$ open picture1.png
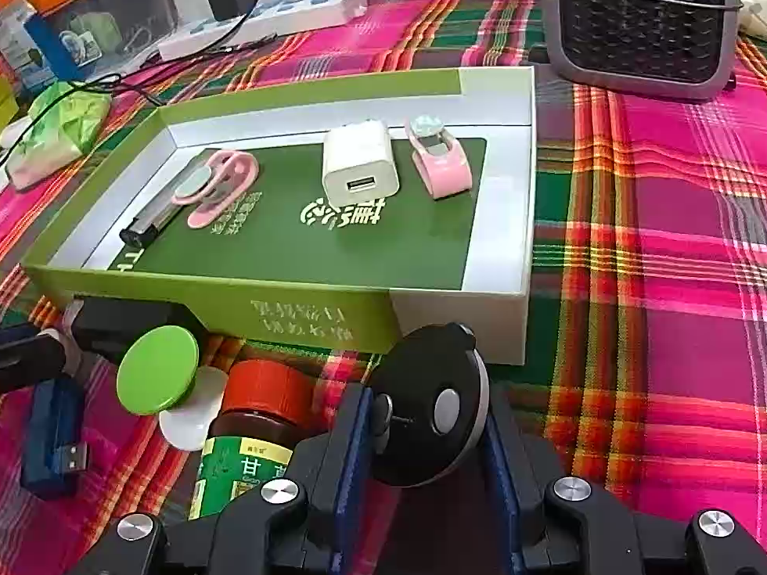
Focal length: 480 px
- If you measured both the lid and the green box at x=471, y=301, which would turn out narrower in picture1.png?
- The lid.
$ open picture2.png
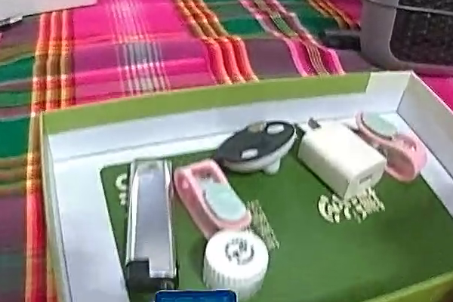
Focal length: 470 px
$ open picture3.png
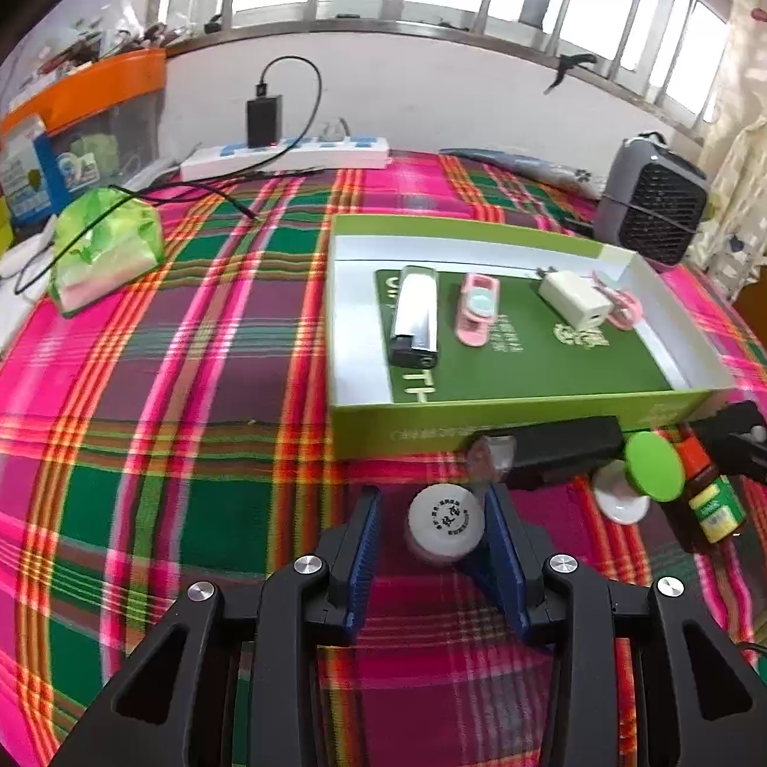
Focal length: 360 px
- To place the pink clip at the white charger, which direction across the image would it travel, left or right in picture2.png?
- Right.
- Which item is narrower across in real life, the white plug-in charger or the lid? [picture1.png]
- The lid.
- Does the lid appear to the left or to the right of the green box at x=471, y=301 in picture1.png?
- Left.
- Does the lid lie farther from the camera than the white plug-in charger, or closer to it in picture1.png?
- Closer.
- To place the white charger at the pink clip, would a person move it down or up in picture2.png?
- Down.
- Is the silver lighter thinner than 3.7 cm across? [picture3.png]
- Yep.
